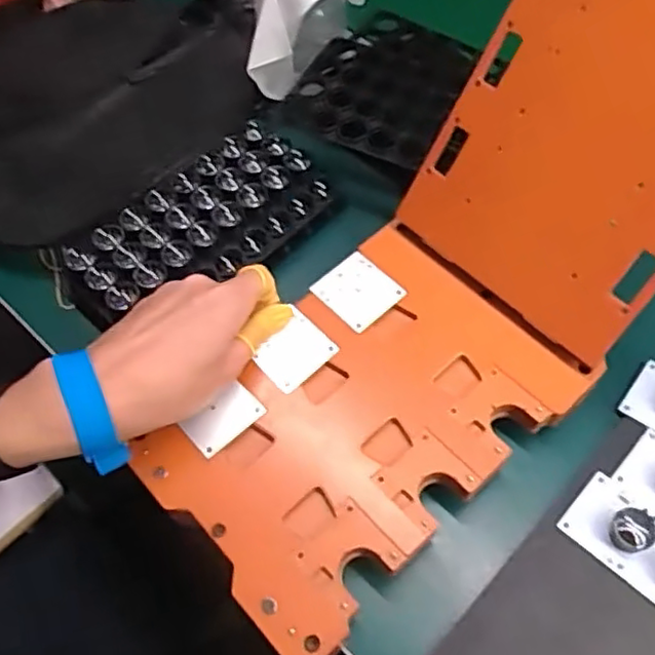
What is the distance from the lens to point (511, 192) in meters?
0.404

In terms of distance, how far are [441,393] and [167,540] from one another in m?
0.367

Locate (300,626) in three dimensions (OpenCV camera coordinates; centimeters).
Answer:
(-1.4, 15.1, 34.0)

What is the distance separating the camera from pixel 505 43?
1.286 feet

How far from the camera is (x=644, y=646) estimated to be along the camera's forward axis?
1.160 feet

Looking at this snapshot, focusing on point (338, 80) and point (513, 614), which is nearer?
point (513, 614)

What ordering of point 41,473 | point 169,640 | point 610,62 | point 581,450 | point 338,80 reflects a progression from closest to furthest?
1. point 610,62
2. point 581,450
3. point 338,80
4. point 169,640
5. point 41,473

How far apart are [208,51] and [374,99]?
0.148 meters

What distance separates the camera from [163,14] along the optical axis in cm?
57.9

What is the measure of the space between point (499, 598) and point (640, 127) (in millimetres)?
265

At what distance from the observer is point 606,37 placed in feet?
1.184

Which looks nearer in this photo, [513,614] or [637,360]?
[513,614]

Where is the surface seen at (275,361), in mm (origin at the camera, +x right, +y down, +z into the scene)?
(-32, 21, 415)

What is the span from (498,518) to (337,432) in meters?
0.108

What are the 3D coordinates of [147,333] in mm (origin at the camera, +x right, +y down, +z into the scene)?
(-99, 3, 369)

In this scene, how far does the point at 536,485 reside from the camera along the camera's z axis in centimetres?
40.1

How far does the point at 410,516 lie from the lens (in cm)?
36.8

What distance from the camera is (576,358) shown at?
1.328 ft

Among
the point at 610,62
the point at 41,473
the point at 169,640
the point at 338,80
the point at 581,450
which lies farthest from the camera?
the point at 41,473

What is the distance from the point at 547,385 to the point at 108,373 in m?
0.251

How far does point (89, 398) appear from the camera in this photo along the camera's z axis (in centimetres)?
36.4

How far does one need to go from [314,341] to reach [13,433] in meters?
0.177

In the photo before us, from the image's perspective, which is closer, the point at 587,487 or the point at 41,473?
the point at 587,487
